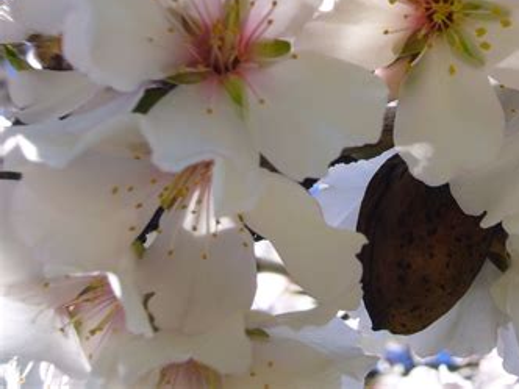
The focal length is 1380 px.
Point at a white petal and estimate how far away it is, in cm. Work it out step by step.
Location: (82, 210)
Edges: (16, 228), (150, 191)
Apparent span = sqrt((150 - 16)**2 + (228 - 191)**2) = 139 px
Real span ~ 2.1 cm
Distance = focal length * real span / apparent span = 1380 * 2.1 / 139 = 20.8 cm
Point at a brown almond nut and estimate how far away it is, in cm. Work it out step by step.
Location: (418, 250)
Edges: (397, 155), (421, 330)
Apparent span = sqrt((421 - 397)**2 + (330 - 155)**2) = 177 px
Real span ~ 2.9 cm
Distance = focal length * real span / apparent span = 1380 * 2.9 / 177 = 22.6 cm
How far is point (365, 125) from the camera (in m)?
0.20
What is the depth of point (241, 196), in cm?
19.1
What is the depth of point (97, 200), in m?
0.21
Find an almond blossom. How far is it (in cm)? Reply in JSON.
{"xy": [219, 28], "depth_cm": 21.4}
